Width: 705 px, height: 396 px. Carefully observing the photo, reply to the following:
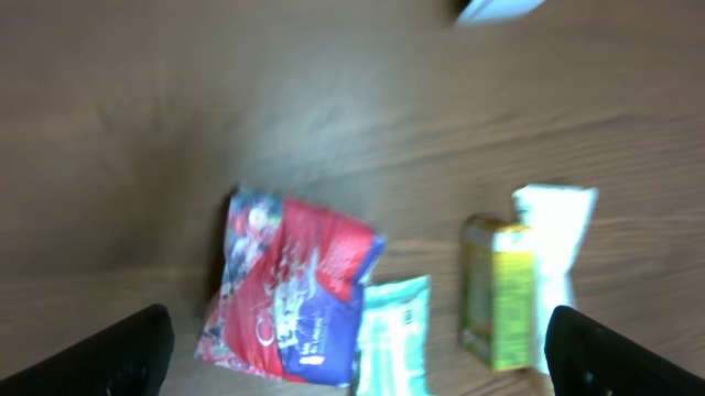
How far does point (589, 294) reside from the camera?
0.42m

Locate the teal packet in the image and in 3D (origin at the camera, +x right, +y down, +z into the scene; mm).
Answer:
(392, 329), at (35, 120, 329)

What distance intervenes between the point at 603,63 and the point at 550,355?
17.77 inches

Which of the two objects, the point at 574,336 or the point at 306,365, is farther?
the point at 306,365

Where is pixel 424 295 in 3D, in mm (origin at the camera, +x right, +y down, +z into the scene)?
(67, 92, 341)

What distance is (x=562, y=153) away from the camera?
15.53 inches

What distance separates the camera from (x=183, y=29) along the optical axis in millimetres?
288

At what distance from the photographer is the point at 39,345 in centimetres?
27.9

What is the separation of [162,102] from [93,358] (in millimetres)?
271

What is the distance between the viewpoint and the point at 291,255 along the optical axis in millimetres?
258

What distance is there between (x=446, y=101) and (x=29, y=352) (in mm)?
416

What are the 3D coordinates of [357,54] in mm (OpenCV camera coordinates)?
(3, -133, 326)

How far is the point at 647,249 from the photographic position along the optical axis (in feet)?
1.44

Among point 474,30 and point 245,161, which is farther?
point 474,30

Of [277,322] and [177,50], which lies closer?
[277,322]

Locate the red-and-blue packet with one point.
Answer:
[289, 288]

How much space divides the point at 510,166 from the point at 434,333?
19.3 cm

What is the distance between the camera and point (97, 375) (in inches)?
2.58

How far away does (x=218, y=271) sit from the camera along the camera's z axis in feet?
1.02
